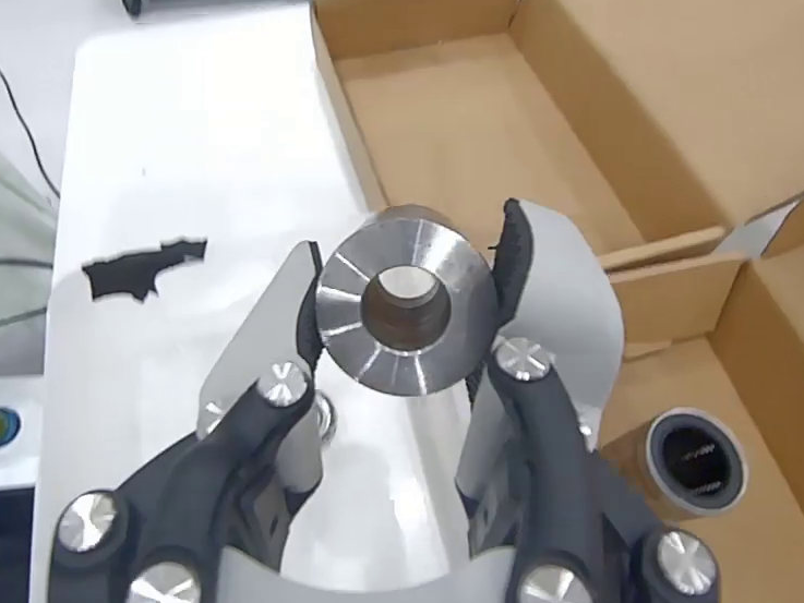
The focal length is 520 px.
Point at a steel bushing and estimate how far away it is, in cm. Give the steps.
Pixel: (400, 312)
Endpoints: (343, 370), (469, 244)
Span in pixels = √((469 − 343)² + (370 − 244)²) = 178 px
Real span ≈ 3.7 cm
Distance = focal length × real span ÷ span in pixels = 520 × 3.7 ÷ 178 = 10.8 cm
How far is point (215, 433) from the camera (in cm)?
8.0
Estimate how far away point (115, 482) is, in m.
0.307
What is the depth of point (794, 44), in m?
0.374
